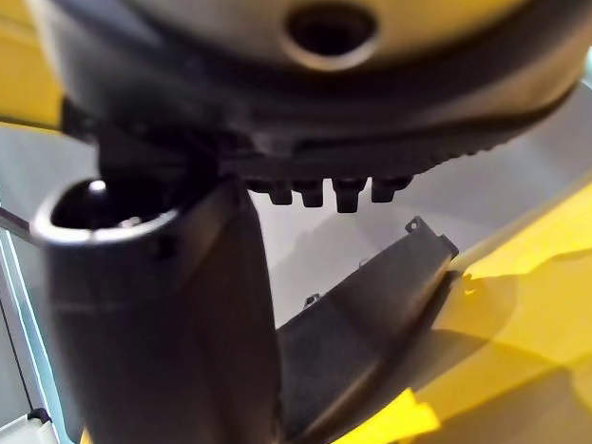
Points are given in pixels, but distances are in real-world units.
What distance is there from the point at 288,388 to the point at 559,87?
84mm

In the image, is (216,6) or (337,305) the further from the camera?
(337,305)

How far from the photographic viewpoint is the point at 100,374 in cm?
4.5

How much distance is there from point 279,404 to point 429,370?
0.037m

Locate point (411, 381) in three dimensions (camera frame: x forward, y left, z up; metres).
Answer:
(0.068, -0.028, -0.039)

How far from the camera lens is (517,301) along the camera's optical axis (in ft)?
0.229

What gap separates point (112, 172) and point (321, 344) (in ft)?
0.207

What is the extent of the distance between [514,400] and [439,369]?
0.051 feet

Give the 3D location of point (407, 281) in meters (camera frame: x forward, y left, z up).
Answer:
(0.089, -0.035, -0.019)

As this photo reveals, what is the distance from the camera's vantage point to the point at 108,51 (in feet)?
0.151

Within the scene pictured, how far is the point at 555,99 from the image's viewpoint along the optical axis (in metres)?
0.048

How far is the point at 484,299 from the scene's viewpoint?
7.6 centimetres

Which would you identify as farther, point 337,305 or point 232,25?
point 337,305

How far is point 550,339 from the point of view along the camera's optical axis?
5.9 centimetres

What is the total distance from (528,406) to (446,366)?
0.055ft

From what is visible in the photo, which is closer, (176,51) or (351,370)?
(176,51)

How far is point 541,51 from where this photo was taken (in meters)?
0.043

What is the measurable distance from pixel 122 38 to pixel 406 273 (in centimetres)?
8.9

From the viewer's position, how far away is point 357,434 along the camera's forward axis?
7.2 centimetres

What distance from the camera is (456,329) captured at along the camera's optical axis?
74 mm

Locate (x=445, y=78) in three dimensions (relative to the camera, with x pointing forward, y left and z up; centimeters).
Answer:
(4.0, -2.1, 2.0)
